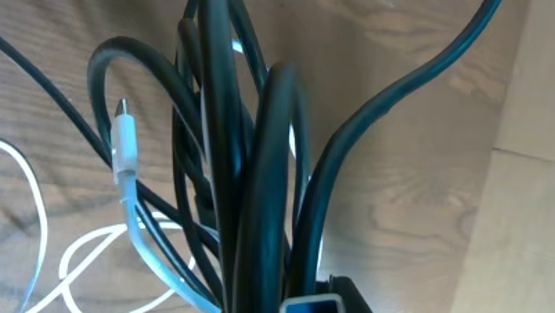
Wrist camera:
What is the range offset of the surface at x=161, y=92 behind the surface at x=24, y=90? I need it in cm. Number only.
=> 6.0
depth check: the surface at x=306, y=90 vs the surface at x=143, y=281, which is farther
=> surface at x=306, y=90
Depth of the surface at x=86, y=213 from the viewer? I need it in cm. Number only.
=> 29.2
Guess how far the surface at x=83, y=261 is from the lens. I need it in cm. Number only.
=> 29.8
